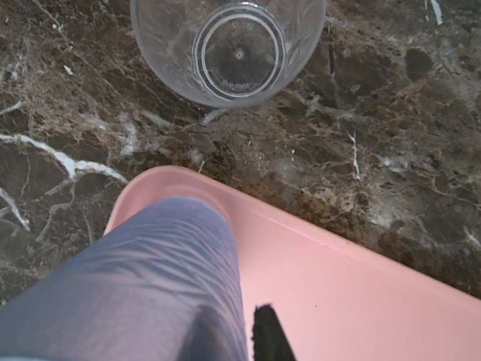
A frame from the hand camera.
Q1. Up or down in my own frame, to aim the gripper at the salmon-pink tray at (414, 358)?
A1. down

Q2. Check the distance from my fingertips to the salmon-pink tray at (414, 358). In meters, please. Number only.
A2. 0.151

